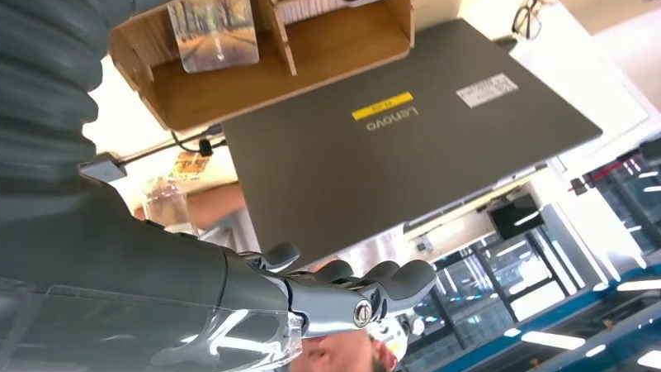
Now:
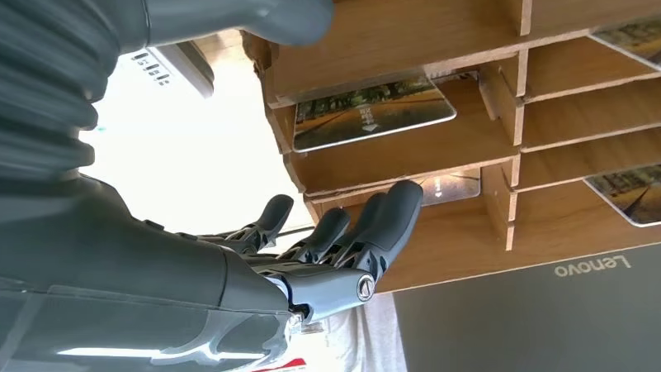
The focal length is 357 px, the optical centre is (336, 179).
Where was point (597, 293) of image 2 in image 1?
[396, 135]
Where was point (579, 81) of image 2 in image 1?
out of view
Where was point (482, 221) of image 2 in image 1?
[275, 60]
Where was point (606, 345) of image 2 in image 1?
[402, 167]
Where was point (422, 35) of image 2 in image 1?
out of view
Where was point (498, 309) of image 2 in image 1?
[325, 163]
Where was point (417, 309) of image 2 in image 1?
[260, 180]
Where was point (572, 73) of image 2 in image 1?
out of view
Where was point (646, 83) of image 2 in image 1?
out of view
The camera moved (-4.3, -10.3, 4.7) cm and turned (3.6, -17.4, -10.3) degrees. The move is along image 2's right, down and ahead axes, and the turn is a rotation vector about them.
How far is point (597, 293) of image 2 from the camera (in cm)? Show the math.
Same point in image 1: (396, 135)
Lens distortion: small
With the camera's turn undone = (396, 135) rotated by (-3.6, 17.4, 10.3) degrees = (522, 177)
Shift in y = 177 - 293 = -116 px
Pixels from centre = 177 - 179 = -2 px
Depth = (focal length * move down - pixels from centre * move ahead) / shift = (357 * (-10.3) - (-2) * 4.7) / (-116) = (-3677.1 - (-9.4)) / (-116) = -3667.7 / (-116) = 31.6 cm
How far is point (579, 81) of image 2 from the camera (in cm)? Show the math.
Same point in image 1: out of view, so can't triangulate
Depth ~ 15.6 cm
